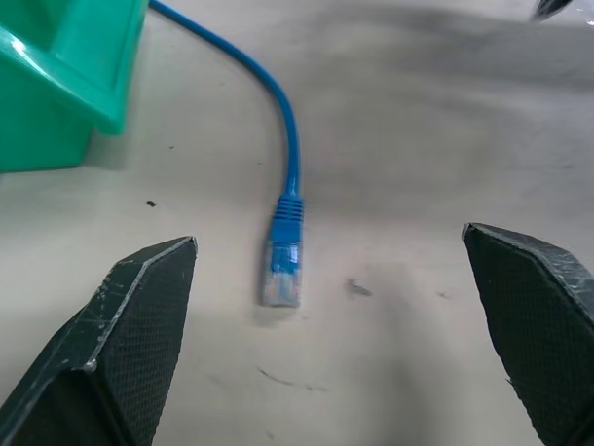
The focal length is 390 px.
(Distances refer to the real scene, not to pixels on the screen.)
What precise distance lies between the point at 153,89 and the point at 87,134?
0.05 metres

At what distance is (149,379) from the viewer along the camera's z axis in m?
0.07

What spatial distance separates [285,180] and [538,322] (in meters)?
0.09

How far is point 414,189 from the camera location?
0.14 meters

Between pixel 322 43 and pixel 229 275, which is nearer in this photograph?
pixel 229 275

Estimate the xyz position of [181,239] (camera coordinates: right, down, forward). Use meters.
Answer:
(-0.029, 0.004, 0.096)

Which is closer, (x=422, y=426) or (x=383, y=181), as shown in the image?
(x=422, y=426)

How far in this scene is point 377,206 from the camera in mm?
134

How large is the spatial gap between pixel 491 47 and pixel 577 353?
0.618ft

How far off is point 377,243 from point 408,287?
0.02 meters

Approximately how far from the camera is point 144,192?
136mm

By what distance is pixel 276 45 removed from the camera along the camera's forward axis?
0.20 meters

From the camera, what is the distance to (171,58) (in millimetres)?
189

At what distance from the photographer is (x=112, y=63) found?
0.448 feet

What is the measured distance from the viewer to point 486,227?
9.3cm

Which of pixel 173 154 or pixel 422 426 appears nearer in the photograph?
pixel 422 426

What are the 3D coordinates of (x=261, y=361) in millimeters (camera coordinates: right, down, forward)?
(-9, 37, 102)
